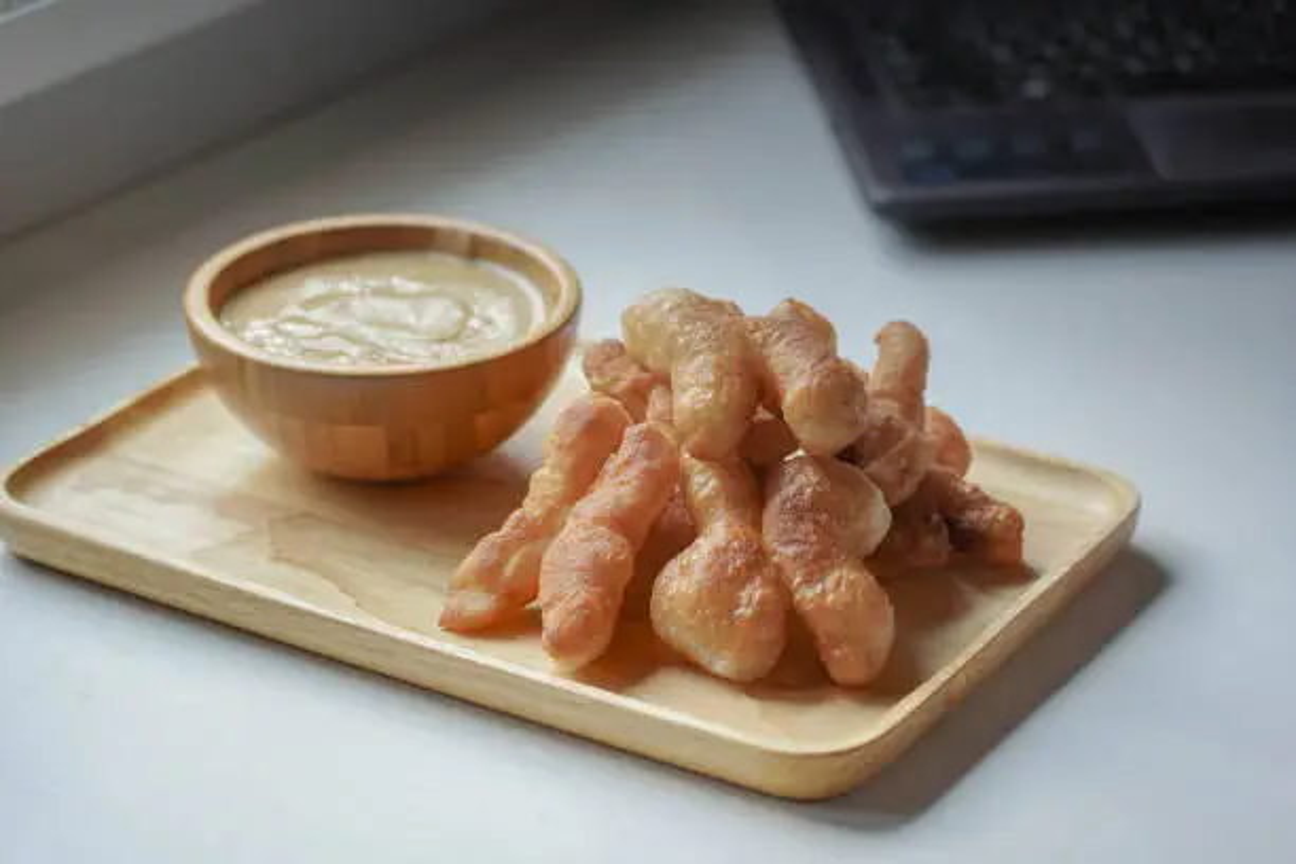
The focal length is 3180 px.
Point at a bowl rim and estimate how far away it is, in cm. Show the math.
Pixel: (371, 221)
Edges: (185, 297), (579, 284)
Span in the image = √((579 − 185)² + (297 − 284)²) = 394 px
Physical span ≈ 11.1 cm
Distance = focal length × physical span ÷ span in the image = 3180 × 11.1 ÷ 394 = 89.6 cm
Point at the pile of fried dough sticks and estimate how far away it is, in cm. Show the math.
Pixel: (738, 492)
Edges: (458, 568), (970, 450)
Span in the image = √((970 − 458)² + (568 − 450)²) = 525 px
Physical span ≈ 13.7 cm
Distance = focal length × physical span ÷ span in the image = 3180 × 13.7 ÷ 525 = 83.0 cm
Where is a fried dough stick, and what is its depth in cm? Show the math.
Pixel: (604, 545)
Edges: (555, 659), (659, 424)
Span in the image = √((659 − 555)² + (659 − 424)²) = 257 px
Physical span ≈ 6.6 cm
Distance = focal length × physical span ÷ span in the image = 3180 × 6.6 ÷ 257 = 81.7 cm
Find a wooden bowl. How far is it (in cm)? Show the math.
Pixel: (380, 394)
Edges: (198, 352), (566, 361)
Span in the image = √((566 − 198)² + (361 − 352)²) = 368 px
Physical span ≈ 10.2 cm
Distance = focal length × physical span ÷ span in the image = 3180 × 10.2 ÷ 368 = 88.1 cm
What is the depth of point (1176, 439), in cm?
96.7
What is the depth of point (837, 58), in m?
1.19
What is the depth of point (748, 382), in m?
0.83
